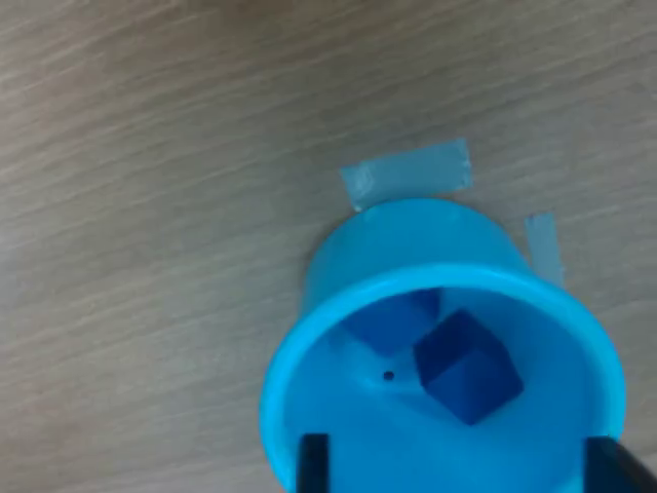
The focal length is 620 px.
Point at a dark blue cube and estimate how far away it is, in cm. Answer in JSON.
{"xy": [466, 370], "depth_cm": 21.5}
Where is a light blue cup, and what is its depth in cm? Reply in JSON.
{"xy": [397, 442], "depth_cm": 22.6}
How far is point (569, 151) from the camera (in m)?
0.217
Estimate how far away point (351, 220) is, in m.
0.223
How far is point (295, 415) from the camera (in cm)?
19.3
